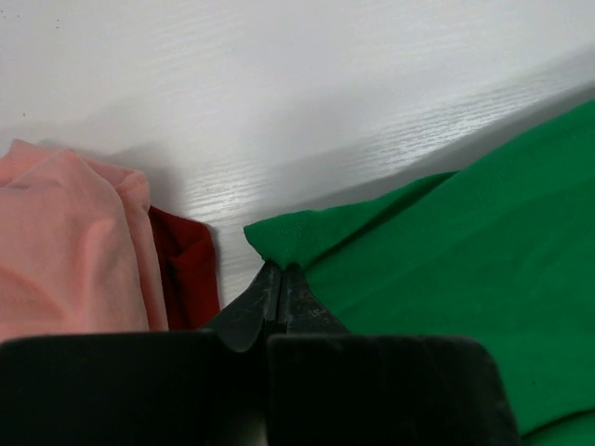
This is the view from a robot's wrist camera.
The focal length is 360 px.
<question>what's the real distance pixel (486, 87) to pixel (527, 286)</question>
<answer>Approximately 11.2 cm.</answer>
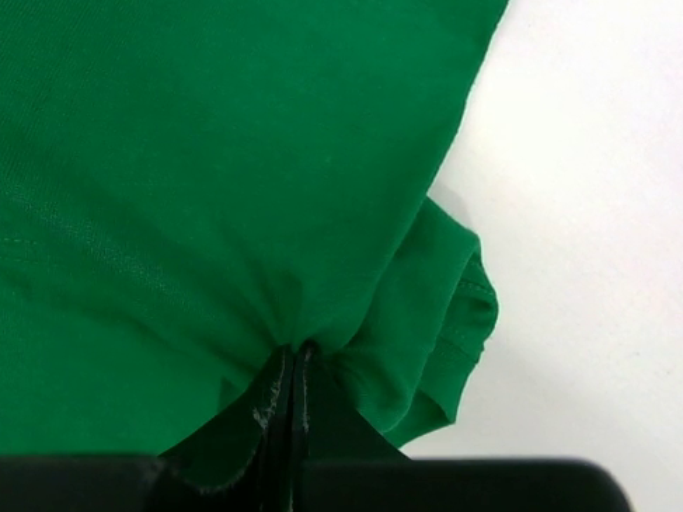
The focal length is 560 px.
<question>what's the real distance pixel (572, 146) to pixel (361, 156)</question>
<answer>Approximately 7.8 cm.</answer>
